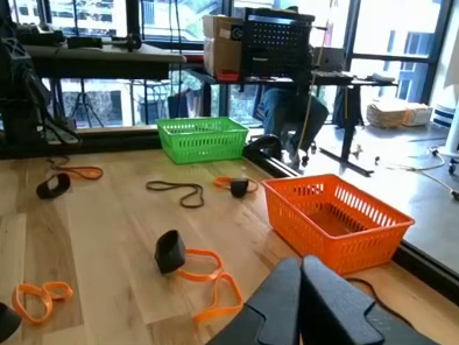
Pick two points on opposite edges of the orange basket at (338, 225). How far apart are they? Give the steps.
Real span ~ 16.6 cm
Edges: (263, 184), (392, 256)
Apparent span = sqrt((392 - 263)**2 + (256 - 184)**2) = 148 px
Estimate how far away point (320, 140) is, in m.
3.804
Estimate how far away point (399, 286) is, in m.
0.386
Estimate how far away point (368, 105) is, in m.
4.851
